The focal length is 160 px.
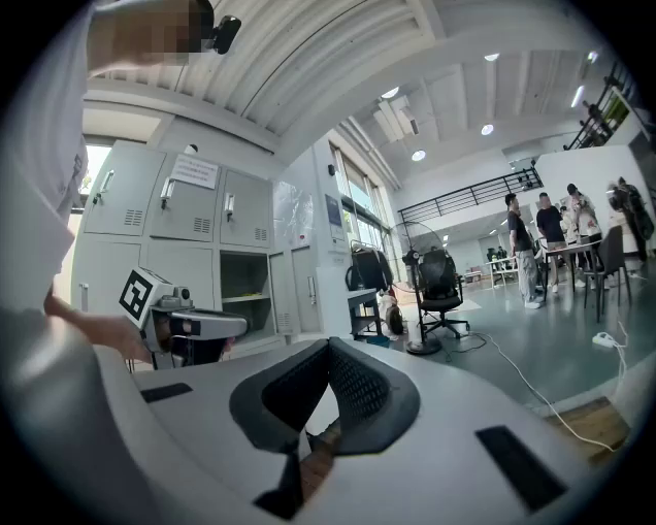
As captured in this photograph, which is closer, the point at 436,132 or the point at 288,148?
the point at 288,148

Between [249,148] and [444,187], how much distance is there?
243.69 inches

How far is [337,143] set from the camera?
3.59 metres

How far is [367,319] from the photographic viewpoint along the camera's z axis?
171.5 centimetres

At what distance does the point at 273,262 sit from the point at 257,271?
0.694ft

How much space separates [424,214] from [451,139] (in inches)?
112.76

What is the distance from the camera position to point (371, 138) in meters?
3.97

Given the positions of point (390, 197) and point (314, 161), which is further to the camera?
point (390, 197)

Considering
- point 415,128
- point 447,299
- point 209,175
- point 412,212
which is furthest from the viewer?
point 412,212

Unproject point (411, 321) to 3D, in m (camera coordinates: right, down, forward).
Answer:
(1.506, 1.070, 2.537)

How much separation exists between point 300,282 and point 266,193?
57.6 centimetres

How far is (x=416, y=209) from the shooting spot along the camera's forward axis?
5.36m

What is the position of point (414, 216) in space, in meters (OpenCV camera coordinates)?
(3.318, -1.795, 5.432)

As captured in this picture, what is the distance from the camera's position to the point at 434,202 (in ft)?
15.99

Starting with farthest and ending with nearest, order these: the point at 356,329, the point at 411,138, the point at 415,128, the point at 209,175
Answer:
the point at 411,138 > the point at 415,128 > the point at 356,329 > the point at 209,175

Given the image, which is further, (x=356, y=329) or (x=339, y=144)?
(x=339, y=144)

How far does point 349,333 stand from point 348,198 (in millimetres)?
2882

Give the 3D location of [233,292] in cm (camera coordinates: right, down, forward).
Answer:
(-59.1, 18.7, 88.4)

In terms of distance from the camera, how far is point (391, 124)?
3385 millimetres

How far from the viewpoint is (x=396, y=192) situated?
18.914ft

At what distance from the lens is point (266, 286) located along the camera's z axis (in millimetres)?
857

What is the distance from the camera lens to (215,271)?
1.877 ft

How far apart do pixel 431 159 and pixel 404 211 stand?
2.27m
